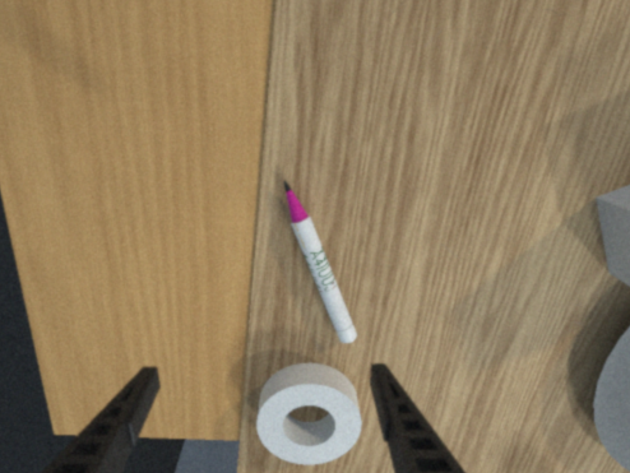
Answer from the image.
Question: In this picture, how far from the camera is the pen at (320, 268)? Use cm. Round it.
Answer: In camera coordinates, the pen at (320, 268) has a depth of 22 cm.

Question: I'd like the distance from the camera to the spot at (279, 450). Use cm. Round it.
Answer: The spot at (279, 450) sits 25 cm from the camera.

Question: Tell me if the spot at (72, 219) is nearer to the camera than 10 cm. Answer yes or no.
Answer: No.

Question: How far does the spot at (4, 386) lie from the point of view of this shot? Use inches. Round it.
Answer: In camera coordinates, the spot at (4, 386) has a depth of 40 in.

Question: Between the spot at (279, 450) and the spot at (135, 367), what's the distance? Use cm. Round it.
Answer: Measured point to point, the spot at (279, 450) and the spot at (135, 367) are 10 cm apart.

